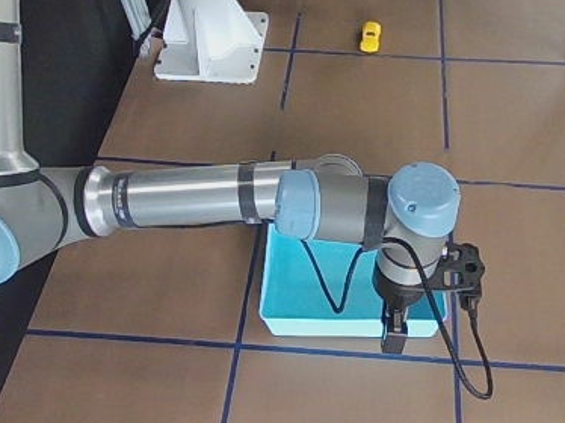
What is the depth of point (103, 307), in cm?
106.9
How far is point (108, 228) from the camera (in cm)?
74.1
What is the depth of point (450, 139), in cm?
130.9
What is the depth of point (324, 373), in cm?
99.5
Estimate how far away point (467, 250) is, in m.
0.712
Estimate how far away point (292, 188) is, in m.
0.586
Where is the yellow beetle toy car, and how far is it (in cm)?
(370, 38), 147.0 cm
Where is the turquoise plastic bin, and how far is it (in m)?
(310, 289), 1.073 m
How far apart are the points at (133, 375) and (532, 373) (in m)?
0.711
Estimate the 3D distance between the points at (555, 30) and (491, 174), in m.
0.549
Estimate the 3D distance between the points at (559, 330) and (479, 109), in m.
0.565
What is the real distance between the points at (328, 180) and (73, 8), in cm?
101.2
